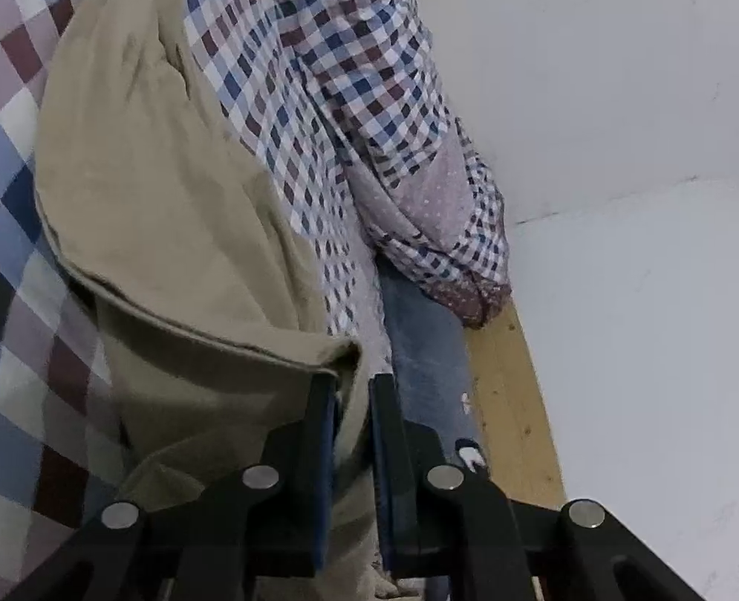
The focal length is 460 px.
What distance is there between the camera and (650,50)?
112.7 cm

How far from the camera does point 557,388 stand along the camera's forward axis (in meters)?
1.341

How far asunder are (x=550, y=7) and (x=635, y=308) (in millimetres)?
1022

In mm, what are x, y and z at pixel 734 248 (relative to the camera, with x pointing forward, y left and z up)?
(1388, -1463, 175)

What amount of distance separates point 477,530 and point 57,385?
0.152 metres

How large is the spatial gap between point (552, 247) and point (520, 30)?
83.0 cm

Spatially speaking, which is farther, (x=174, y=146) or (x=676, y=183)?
(x=676, y=183)

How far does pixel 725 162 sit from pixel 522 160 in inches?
42.53

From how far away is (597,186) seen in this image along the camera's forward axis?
158.8 centimetres

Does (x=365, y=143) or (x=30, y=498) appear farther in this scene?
(x=365, y=143)

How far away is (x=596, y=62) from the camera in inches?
46.12

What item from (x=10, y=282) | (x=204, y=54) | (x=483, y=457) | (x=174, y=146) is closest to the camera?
(x=10, y=282)

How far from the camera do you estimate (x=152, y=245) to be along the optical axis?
23.1cm

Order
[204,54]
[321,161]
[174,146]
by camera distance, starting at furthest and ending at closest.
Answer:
1. [321,161]
2. [204,54]
3. [174,146]

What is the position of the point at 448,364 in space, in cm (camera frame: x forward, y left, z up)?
(116.4, -20.3, -16.6)

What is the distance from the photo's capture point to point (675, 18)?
102.1 centimetres

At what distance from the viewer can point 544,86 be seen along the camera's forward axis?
1247 mm

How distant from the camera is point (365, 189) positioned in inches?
34.91

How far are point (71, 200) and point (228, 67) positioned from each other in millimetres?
288

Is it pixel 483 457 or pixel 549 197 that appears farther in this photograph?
pixel 549 197

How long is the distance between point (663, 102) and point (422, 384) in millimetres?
1318

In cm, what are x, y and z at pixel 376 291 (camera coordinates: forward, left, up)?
(106.4, -1.5, 2.0)

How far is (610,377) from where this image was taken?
1309mm
